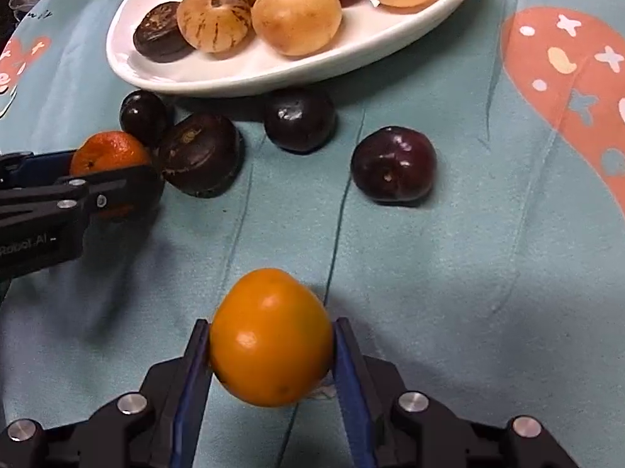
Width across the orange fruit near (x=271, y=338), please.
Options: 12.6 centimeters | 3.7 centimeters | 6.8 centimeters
3.7 centimeters

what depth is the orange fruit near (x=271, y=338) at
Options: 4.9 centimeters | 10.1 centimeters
10.1 centimeters

